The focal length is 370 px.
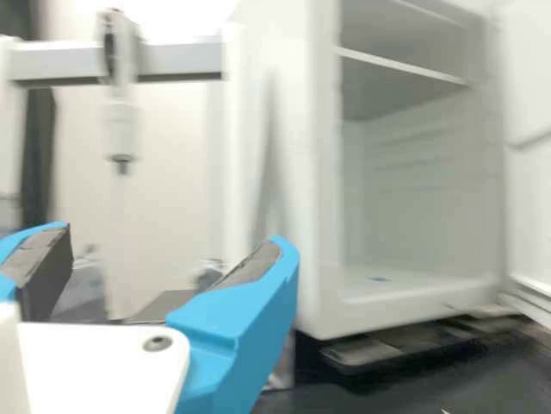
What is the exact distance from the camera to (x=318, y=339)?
0.38m

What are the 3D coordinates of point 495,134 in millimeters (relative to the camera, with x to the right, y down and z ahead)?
(289, -96, 507)

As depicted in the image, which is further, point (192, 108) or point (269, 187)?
point (192, 108)

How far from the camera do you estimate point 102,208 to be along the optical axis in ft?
3.89

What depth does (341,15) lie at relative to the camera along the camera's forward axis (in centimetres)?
47.4

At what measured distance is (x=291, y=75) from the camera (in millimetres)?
403

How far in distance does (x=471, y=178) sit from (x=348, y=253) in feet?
0.84

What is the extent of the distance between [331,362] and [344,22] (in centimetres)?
40.9

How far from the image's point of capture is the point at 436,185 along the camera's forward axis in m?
0.57

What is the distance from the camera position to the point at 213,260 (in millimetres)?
436

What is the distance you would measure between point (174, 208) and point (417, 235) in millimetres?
797

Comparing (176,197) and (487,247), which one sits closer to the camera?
(487,247)

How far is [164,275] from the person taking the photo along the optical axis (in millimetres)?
1178

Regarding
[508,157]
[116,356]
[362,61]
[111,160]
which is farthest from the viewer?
[508,157]

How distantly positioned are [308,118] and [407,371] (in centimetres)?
27.9

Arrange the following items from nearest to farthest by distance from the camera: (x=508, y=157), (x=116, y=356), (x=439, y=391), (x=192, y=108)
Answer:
(x=116, y=356), (x=439, y=391), (x=508, y=157), (x=192, y=108)

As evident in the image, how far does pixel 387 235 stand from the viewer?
64.9 cm

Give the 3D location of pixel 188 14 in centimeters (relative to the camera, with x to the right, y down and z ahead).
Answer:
(-28.1, -59.5, 117.1)

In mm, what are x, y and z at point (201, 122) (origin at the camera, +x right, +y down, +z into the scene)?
(-240, -262, 1172)

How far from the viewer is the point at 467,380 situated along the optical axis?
0.37m

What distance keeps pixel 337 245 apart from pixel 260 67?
0.24 meters

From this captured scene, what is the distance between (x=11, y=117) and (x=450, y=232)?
569 mm

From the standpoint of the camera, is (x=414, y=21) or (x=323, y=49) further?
(x=414, y=21)
